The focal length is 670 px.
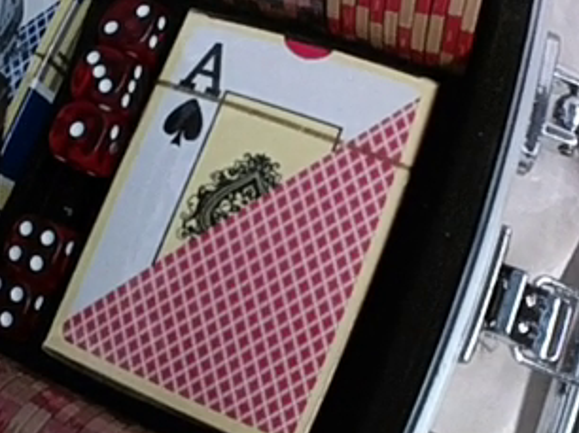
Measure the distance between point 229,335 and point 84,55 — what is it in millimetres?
85

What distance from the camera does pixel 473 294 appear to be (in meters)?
0.132

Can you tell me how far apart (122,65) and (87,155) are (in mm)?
26

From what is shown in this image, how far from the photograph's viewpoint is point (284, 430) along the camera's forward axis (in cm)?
13.6

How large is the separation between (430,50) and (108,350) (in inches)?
3.93

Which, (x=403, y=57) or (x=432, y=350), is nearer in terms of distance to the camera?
(x=432, y=350)

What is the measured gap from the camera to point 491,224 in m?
0.134

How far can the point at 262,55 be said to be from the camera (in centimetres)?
15.6

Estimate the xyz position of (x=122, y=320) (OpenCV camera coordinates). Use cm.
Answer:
(-3.7, 2.3, 14.5)

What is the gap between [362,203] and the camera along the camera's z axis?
5.74 inches

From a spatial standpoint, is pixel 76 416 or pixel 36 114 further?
pixel 36 114

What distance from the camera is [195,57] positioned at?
0.158 metres

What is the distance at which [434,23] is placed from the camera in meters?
0.142

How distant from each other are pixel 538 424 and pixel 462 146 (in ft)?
0.227

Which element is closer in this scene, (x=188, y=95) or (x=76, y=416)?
(x=76, y=416)

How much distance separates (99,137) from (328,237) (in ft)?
0.211

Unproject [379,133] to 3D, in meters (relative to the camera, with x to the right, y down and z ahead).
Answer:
(0.020, -0.019, 0.149)

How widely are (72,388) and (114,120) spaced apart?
0.068 metres

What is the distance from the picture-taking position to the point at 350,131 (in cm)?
15.0

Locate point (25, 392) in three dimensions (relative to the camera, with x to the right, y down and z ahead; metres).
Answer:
(-0.057, 0.039, 0.134)

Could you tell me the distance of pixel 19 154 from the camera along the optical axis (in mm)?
165
